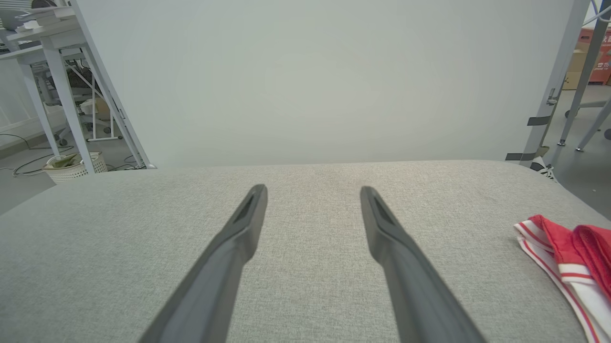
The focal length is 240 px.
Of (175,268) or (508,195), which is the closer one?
(175,268)

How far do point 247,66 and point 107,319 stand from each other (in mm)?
579

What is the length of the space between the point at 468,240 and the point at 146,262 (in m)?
0.383

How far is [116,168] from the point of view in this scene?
1556 millimetres

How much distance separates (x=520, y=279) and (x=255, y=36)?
0.654m

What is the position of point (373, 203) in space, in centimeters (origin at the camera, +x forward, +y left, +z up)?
(9.4, -2.8, -1.4)

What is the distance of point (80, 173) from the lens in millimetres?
1295

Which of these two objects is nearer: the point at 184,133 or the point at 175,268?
the point at 175,268

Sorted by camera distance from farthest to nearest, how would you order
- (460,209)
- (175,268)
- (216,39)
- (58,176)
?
(58,176), (216,39), (460,209), (175,268)

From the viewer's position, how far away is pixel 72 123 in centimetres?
106.0

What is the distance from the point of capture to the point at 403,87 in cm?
55.9

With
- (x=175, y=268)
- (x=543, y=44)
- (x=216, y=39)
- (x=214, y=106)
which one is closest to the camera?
(x=175, y=268)

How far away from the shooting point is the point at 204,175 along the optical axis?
481 mm

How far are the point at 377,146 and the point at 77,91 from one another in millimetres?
2859

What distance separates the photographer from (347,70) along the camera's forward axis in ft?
1.861

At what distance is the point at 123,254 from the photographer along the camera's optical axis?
0.296 metres

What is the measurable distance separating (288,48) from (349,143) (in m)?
0.292

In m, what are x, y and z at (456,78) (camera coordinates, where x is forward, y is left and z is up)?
(0.523, -0.347, 0.210)

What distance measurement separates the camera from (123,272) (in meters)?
0.269

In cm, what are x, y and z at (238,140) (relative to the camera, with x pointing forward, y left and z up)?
(74.0, 20.7, 9.3)

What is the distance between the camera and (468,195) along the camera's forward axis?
1.109 feet

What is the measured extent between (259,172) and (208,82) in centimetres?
36.8

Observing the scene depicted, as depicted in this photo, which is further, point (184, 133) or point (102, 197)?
point (184, 133)
